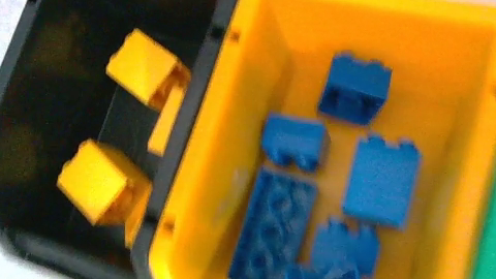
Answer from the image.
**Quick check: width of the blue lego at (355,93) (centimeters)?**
3.2 centimeters.

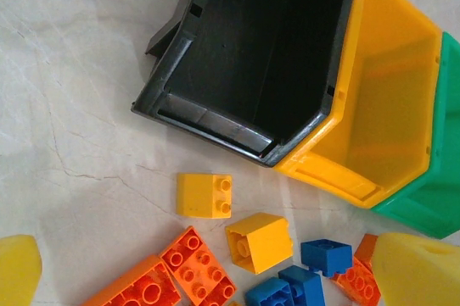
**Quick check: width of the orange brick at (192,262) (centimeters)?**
3.1 centimeters.

